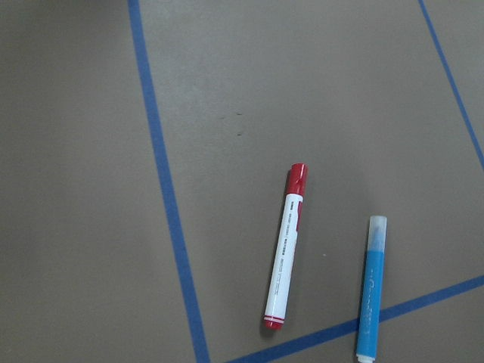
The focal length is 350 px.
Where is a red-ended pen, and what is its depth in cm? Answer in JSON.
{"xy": [274, 315], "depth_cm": 26.9}
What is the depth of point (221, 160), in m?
0.306
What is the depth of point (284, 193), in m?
0.320
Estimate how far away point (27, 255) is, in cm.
23.2
